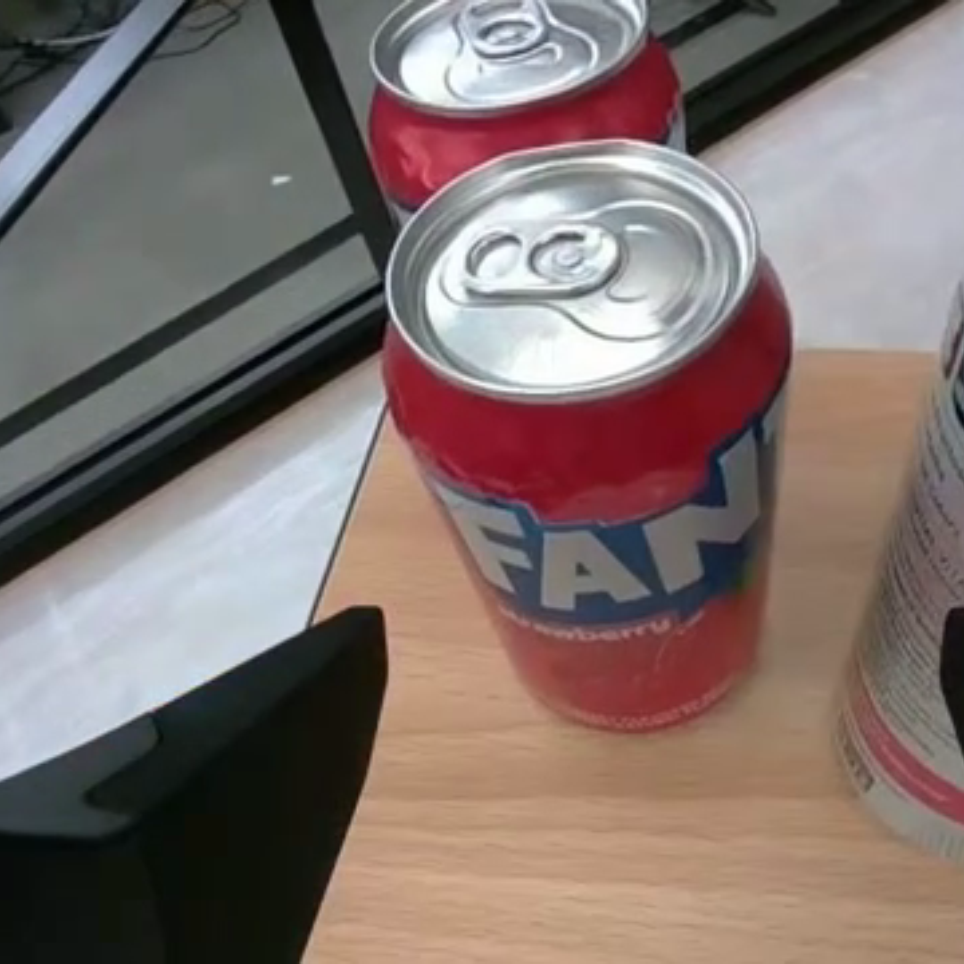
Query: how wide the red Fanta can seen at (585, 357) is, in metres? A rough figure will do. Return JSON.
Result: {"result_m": 0.06}
